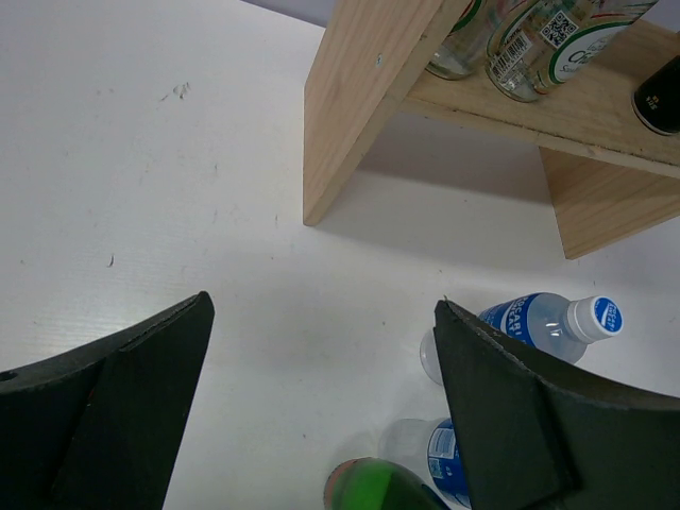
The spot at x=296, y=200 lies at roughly 47.1 centimeters from the camera.
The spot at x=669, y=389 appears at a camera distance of 56.7 centimeters.
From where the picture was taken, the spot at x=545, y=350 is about 31.5 centimeters away.
